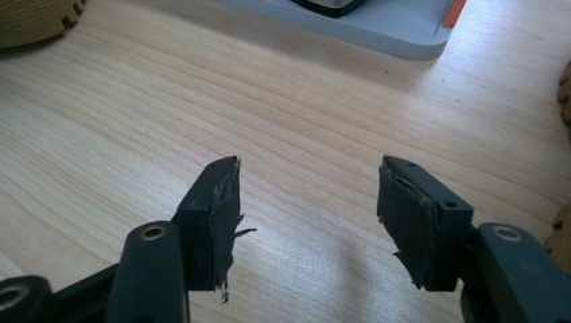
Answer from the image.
- What's the distance from my viewpoint to the surface at (430,63) in cm?
- about 20.0 cm
- Guess how far the surface at (287,109) is from the lens. [cm]
- about 17.4 cm
- Between the surface at (422,245) and the surface at (482,92), which is nearer the lens?
- the surface at (422,245)
- Which is nearer in depth, the surface at (274,255) or the surface at (234,136)?
- the surface at (274,255)
- Find the real distance, not the image one, between the surface at (430,63) and the surface at (234,136). [cm]
- about 14.3 cm
- the depth at the surface at (345,302) in cm?
- about 11.5 cm
- What is the Euclidean distance between the surface at (274,255) and the surface at (422,245) in cm?
- about 6.7 cm
